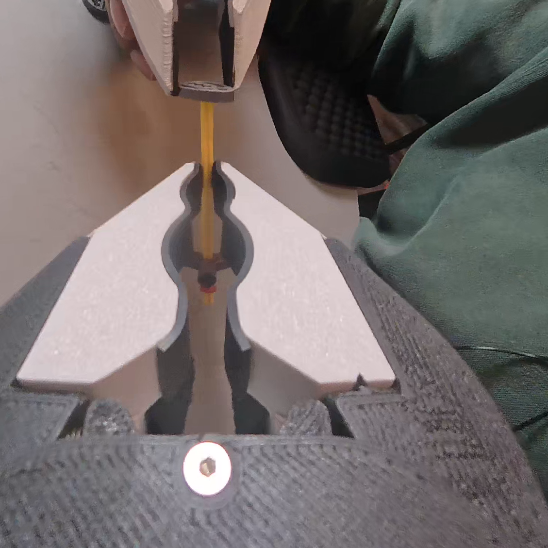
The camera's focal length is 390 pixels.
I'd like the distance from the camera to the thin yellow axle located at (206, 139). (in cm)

Approx. 13 centimetres

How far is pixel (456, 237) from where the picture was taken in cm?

Approx. 28 centimetres

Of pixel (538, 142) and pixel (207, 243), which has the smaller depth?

Pixel (207, 243)

